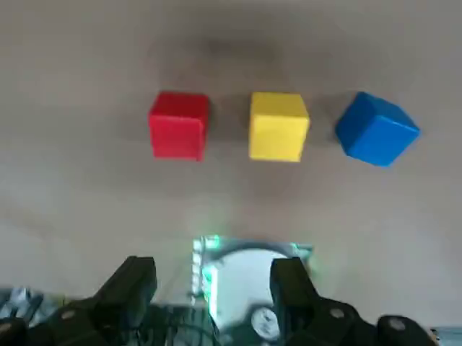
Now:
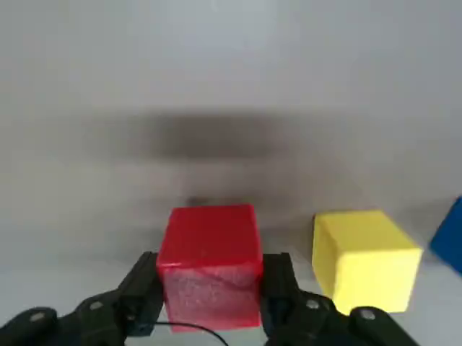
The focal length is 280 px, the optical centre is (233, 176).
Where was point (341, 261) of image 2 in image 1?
[255, 122]
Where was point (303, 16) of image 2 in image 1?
out of view
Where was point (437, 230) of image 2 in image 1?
[341, 116]
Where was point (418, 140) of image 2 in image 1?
[334, 40]
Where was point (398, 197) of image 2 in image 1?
[314, 86]
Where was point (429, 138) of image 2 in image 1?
[343, 40]
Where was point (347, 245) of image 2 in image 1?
[259, 110]
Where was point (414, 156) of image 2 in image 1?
[330, 54]
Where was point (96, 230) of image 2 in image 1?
[88, 85]
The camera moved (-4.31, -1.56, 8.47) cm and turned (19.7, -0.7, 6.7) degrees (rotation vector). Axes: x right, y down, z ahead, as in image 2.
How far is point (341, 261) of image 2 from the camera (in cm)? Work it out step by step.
Same point in image 1: (255, 122)
Lens distortion: small
Corrected for the turn = (255, 122) rotated by (-19.7, 0.7, -6.7) degrees = (258, 217)
Disparity in x = 258 - 341 = -83 px
Pixels from centre = 258 - 233 = 25 px
Depth = (focal length * move right - pixels from centre * move ahead) / disparity = (280 * (-4.31) - 25 * 8.47) / (-83) = (-1206.8 - 211.75) / (-83) = -1418.55 / (-83) = 17.1 cm
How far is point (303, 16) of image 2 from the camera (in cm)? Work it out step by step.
Same point in image 1: out of view, so can't triangulate
Depth by eye ~ 16.0 cm
